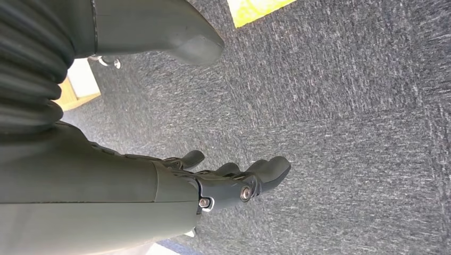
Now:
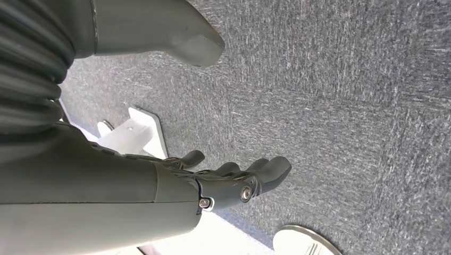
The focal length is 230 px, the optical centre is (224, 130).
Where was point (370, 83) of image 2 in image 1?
[385, 90]
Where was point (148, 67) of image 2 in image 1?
[161, 139]
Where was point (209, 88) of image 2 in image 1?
[222, 143]
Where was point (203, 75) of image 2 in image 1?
[215, 132]
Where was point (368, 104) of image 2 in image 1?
[392, 111]
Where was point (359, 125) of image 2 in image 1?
[391, 137]
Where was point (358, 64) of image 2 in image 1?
[365, 75]
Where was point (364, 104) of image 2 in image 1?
[387, 113]
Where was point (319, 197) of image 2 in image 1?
[377, 237]
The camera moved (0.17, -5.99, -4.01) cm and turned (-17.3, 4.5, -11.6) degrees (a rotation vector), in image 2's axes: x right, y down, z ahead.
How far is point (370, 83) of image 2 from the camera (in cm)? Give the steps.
Match in image 1: (385, 90)
Lens distortion: small
Corrected for the turn = (385, 90) rotated by (17.3, -4.5, 11.6) degrees = (383, 51)
Shift in y = 51 − 83 = -32 px
Pixels from centre = 51 − 130 = -79 px
Depth = (focal length × move down − pixels from centre × move ahead) / shift = (230 × (-5.99) − (-79) × (-4.01)) / (-32) = (-1377.7 − 316.79) / (-32) = -1694.49 / (-32) = 53.0 cm
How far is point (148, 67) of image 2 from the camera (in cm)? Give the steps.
Match in image 1: (161, 139)
Lens distortion: small
Corrected for the turn = (161, 139) rotated by (17.3, -4.5, 11.6) degrees = (145, 52)
Shift in y = 52 − 67 = -15 px
Pixels from centre = 52 − 130 = -78 px
Depth = (focal length × move down − pixels from centre × move ahead) / shift = (230 × (-5.99) − (-78) × (-4.01)) / (-15) = (-1377.7 − 312.78) / (-15) = -1690.48 / (-15) = 112.7 cm
